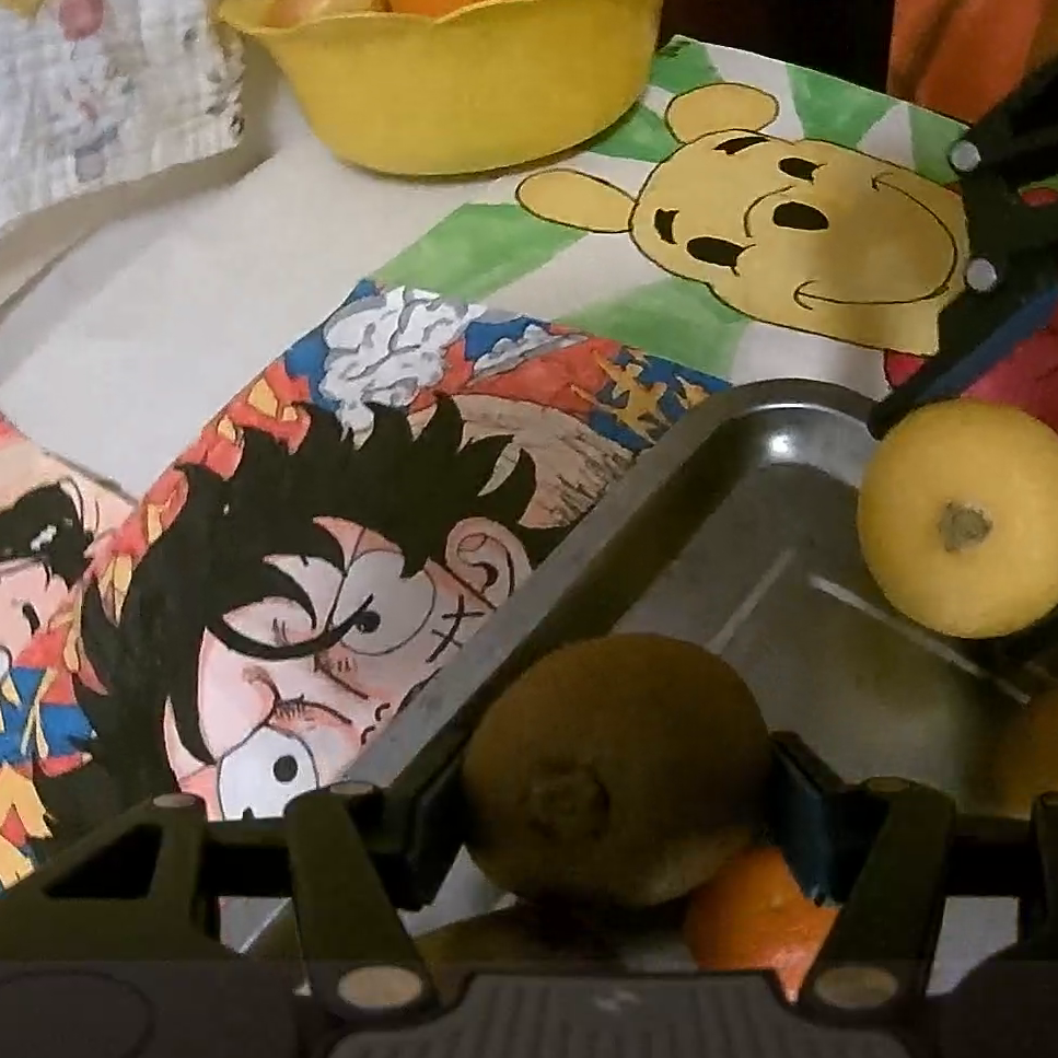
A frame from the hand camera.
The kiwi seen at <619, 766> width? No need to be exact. 5 centimetres.
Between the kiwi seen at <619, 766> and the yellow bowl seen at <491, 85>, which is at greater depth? The yellow bowl.
